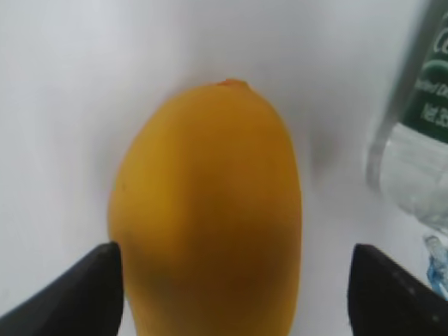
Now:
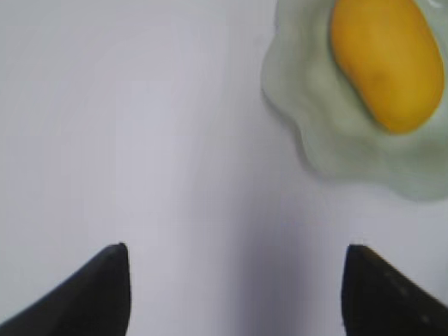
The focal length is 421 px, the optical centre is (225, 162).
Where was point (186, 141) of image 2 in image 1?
out of view
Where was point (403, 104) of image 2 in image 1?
out of view
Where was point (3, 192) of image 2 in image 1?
out of view
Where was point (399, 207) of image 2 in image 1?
out of view
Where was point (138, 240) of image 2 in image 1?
out of view
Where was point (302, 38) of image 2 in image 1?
out of view
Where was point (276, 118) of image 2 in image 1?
out of view
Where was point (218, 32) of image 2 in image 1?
out of view
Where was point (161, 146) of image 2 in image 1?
out of view
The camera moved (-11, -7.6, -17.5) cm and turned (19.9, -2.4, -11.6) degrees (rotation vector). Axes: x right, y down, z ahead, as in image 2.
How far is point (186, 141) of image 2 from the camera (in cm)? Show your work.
In image 1: out of view, so can't triangulate
Estimated depth ≈ 33.1 cm
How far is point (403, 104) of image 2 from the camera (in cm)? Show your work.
In image 1: out of view, so can't triangulate
Estimated depth ≈ 28.9 cm
